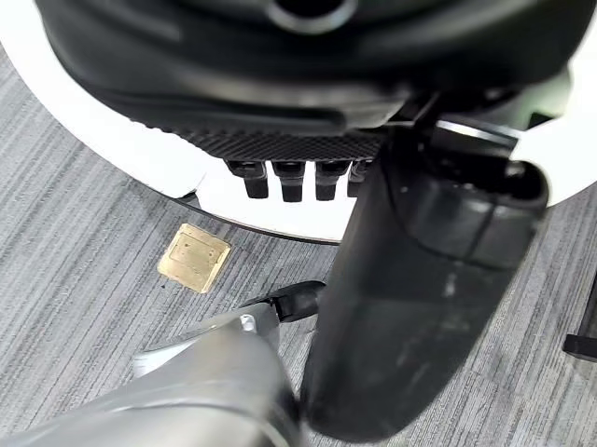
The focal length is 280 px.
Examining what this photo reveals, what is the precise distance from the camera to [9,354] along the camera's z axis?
0.544 m

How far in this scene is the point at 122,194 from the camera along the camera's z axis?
60.0cm

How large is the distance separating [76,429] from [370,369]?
92 mm

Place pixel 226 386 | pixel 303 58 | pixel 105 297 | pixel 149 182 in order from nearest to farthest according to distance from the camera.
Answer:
pixel 303 58, pixel 226 386, pixel 149 182, pixel 105 297

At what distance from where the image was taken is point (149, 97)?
0.176ft

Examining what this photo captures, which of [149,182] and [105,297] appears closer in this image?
[149,182]

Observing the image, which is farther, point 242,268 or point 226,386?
point 242,268

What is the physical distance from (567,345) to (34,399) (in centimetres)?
107.3

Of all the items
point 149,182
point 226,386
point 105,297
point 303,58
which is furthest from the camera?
point 105,297

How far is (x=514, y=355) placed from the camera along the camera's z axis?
605 mm

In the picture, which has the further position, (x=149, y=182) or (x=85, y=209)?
(x=85, y=209)

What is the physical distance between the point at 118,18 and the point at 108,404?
0.120 meters

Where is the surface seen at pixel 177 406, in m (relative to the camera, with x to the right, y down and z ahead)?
(-0.048, 0.061, 0.102)

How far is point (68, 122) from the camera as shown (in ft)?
0.731

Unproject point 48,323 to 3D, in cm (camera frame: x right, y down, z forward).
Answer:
(-51.9, 17.4, 55.7)

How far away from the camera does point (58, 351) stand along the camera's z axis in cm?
54.9

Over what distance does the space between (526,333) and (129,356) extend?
0.816 m

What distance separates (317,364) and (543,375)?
0.760 metres

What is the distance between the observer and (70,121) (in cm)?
22.3

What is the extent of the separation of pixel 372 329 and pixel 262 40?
0.185 feet

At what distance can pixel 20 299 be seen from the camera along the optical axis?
1.841 ft

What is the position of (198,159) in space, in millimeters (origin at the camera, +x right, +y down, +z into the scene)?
(-89, -59, 222)

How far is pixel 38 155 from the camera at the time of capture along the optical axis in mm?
607
